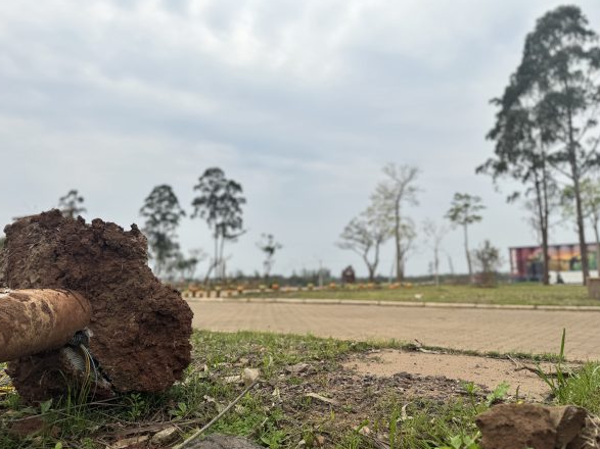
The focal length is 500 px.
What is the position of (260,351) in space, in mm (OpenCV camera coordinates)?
(-342, 1092, 4300)

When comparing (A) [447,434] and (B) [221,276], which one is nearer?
(A) [447,434]

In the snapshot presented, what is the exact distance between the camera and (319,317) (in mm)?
9470

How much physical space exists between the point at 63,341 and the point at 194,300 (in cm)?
1607

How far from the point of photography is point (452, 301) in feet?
40.8

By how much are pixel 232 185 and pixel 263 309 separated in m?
21.9

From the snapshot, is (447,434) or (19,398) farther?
(19,398)

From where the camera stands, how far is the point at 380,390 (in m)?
3.08

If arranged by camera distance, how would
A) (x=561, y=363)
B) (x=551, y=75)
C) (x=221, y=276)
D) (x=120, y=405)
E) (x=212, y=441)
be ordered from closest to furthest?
(x=212, y=441), (x=120, y=405), (x=561, y=363), (x=551, y=75), (x=221, y=276)

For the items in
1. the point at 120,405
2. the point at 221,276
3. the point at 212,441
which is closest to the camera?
the point at 212,441

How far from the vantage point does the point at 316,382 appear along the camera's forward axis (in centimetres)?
332

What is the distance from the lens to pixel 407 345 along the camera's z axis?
196 inches

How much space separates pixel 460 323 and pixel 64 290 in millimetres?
6418

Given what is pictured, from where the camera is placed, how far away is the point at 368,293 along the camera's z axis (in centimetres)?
1901

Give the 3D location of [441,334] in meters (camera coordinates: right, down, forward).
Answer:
(1.81, 1.41, 6.43)

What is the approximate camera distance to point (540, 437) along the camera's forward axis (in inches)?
78.3

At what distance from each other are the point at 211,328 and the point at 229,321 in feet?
4.31

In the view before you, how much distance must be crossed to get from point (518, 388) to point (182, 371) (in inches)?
75.2

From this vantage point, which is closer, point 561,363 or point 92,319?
point 92,319

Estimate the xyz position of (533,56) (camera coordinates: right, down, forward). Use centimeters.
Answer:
(1125, -812, 2425)

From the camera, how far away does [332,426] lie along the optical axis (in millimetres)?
2541

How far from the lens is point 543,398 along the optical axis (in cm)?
281

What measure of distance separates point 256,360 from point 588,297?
1105cm
